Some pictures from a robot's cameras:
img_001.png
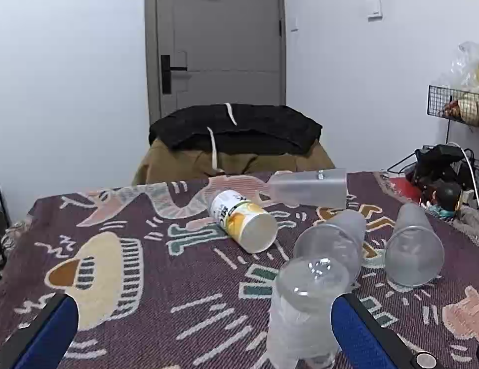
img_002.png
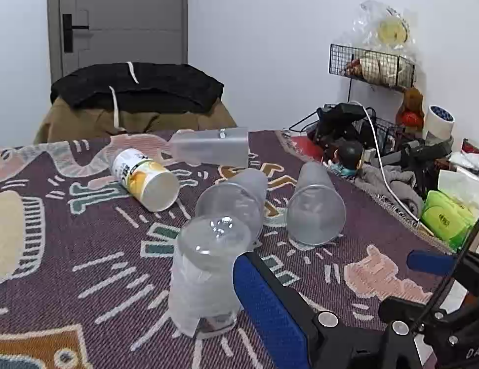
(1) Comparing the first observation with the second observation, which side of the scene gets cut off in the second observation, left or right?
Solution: Left
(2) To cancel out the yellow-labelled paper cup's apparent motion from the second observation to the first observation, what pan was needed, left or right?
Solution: Right
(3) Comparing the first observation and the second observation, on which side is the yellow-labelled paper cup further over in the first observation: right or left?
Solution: Right
